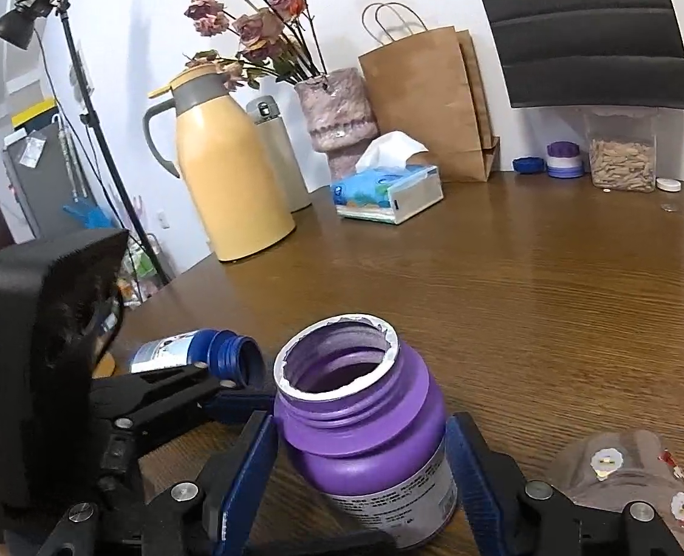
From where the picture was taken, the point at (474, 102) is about 51.9 cm away.
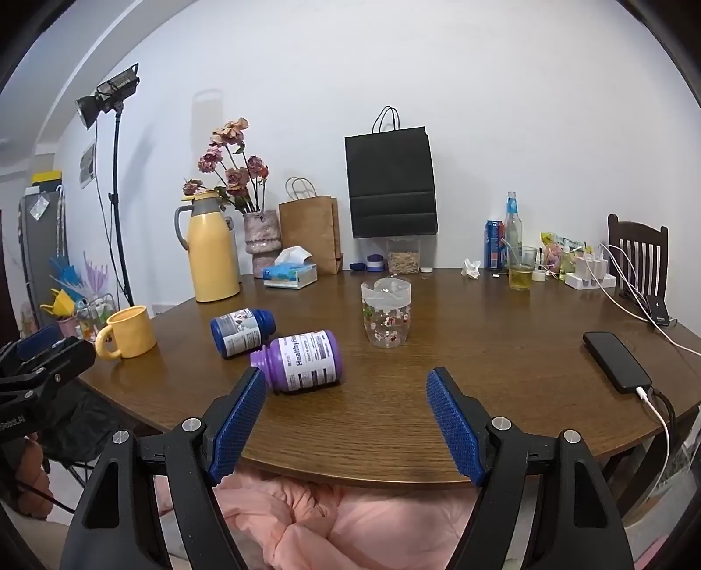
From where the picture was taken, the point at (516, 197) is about 73.4 cm away.
